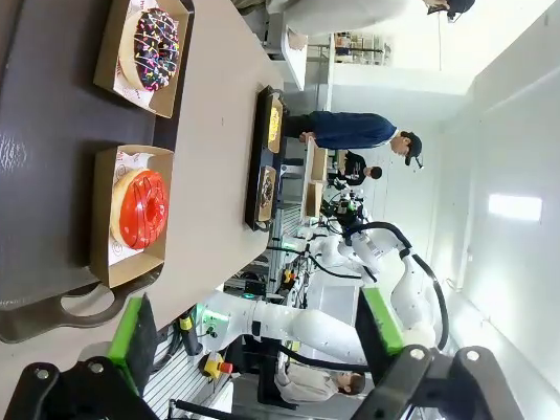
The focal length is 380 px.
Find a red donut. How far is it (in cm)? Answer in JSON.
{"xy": [139, 211], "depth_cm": 39.6}
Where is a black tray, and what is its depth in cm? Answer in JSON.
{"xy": [56, 118], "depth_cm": 29.9}
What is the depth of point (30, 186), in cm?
27.7
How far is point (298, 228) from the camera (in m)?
3.023
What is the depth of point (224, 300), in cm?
114.6
